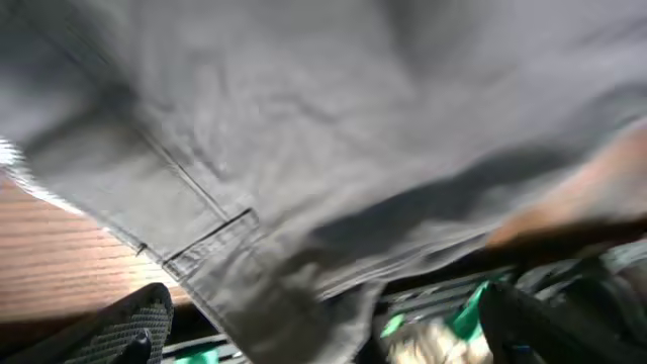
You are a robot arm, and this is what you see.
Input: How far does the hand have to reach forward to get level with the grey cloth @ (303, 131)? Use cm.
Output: 7.9 cm
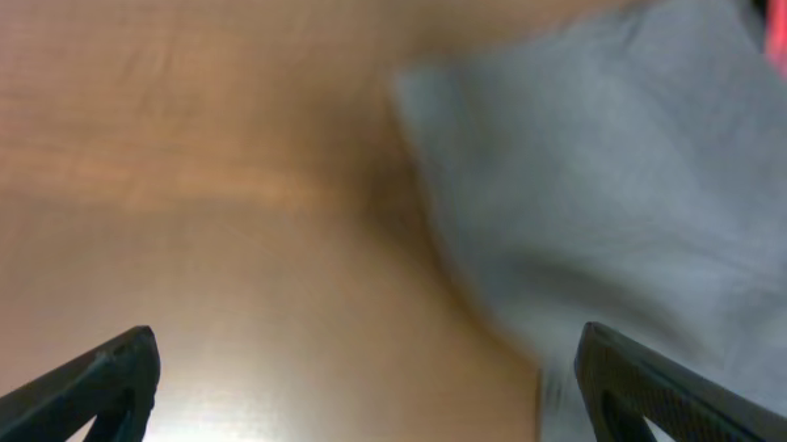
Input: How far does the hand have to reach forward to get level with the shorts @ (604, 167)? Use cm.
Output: 21.1 cm
